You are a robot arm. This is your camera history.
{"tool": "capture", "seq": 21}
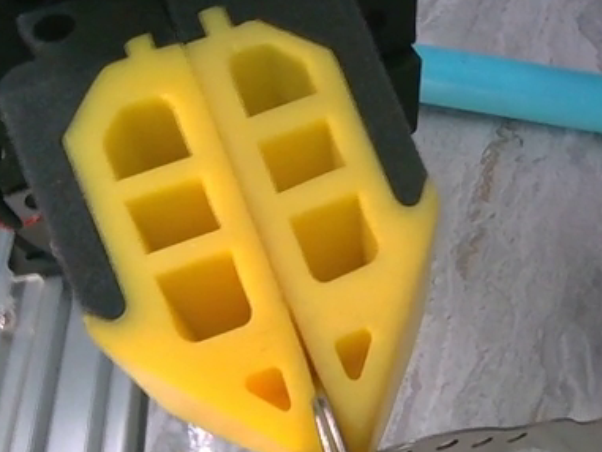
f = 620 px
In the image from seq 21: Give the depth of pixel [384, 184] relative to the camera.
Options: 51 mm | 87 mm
87 mm
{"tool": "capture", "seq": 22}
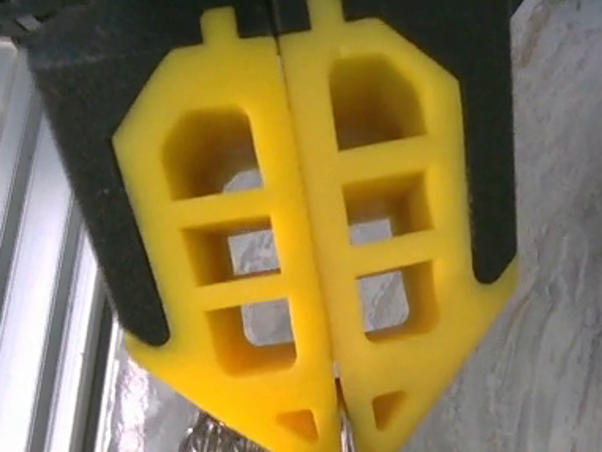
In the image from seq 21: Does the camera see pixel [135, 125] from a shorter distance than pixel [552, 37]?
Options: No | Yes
Yes
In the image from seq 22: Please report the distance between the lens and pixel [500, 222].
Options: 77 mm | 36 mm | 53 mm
77 mm
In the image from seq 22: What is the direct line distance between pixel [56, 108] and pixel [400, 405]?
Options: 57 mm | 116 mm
57 mm
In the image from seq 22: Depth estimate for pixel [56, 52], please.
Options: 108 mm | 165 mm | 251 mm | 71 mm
71 mm
